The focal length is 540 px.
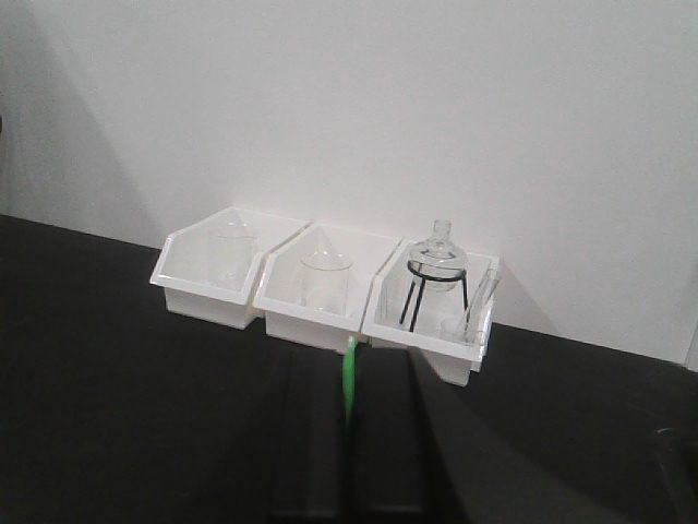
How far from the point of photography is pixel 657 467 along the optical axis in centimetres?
59.3

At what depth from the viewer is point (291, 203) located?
3.047ft

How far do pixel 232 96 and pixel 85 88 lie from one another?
29.5 cm

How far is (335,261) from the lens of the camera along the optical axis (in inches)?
32.79

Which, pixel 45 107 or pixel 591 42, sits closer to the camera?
pixel 591 42

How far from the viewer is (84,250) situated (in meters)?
0.999

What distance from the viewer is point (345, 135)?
34.02 inches

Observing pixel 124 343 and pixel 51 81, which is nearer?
pixel 124 343

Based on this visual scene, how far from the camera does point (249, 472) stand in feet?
0.256

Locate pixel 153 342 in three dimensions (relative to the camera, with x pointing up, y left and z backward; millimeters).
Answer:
(-130, 260, -730)

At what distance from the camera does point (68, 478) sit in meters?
0.502

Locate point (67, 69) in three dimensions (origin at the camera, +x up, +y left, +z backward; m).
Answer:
(0.318, 0.504, -0.982)

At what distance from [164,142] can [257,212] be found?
8.33 inches

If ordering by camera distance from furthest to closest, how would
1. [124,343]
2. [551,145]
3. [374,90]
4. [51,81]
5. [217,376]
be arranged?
[51,81] → [374,90] → [551,145] → [124,343] → [217,376]

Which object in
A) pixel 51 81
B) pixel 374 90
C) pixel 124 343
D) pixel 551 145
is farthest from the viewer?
pixel 51 81

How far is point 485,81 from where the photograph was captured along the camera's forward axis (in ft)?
2.552

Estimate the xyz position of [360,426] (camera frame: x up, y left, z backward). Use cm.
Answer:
(-3.0, -0.2, -9.1)

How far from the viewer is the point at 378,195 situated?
2.881ft

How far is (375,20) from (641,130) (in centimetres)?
40.3

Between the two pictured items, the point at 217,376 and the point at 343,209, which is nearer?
the point at 217,376

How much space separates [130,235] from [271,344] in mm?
466

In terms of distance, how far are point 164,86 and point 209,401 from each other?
0.571 m

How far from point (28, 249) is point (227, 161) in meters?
0.395
